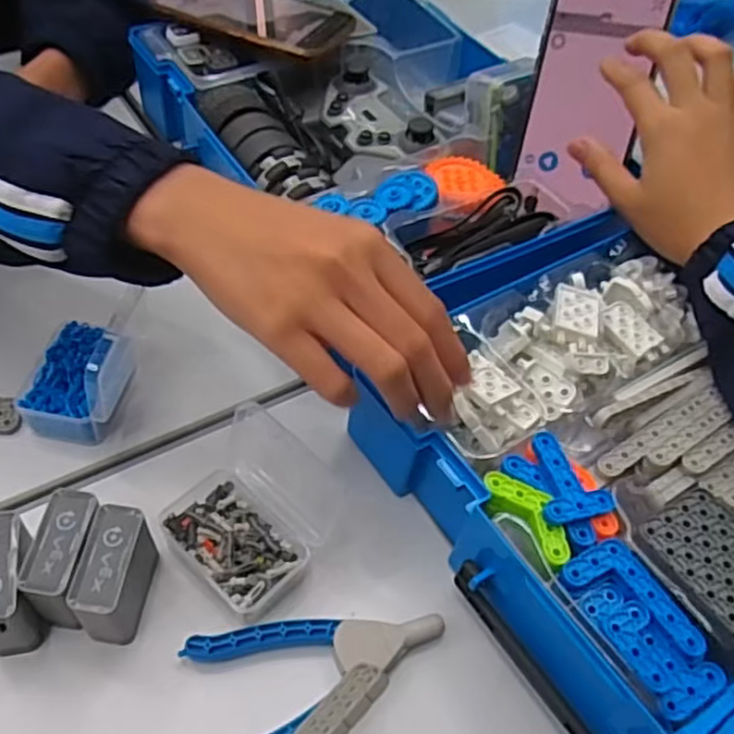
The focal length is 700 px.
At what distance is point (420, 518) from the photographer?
40.5cm

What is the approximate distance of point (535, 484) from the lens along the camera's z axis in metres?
0.358

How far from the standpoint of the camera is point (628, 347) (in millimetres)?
438

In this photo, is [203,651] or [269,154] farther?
[269,154]

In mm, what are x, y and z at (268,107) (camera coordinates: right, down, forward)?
(-77, -195, 551)

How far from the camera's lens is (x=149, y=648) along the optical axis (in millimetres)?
345

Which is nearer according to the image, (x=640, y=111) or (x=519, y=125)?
(x=640, y=111)

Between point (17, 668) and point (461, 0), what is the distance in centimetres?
91.3

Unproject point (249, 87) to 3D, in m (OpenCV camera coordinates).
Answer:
(-0.092, -0.211, 0.552)

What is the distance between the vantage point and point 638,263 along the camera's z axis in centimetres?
48.0

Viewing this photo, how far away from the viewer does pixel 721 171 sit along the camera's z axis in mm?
451

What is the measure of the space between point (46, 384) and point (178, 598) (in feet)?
0.510

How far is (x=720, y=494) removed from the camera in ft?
1.216

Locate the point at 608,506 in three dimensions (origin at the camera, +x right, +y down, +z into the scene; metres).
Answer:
(0.119, 0.070, 0.352)

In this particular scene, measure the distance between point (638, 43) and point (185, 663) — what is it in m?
0.473

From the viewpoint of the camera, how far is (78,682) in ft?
1.088

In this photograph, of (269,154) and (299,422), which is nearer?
(299,422)

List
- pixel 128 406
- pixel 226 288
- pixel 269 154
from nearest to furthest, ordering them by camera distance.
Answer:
1. pixel 226 288
2. pixel 128 406
3. pixel 269 154

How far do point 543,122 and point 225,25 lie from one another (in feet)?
0.861

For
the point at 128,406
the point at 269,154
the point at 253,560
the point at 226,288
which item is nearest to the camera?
the point at 226,288

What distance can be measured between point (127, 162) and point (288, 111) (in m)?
0.250

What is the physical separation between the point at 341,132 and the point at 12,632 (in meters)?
0.430

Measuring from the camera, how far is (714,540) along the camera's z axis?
351 millimetres
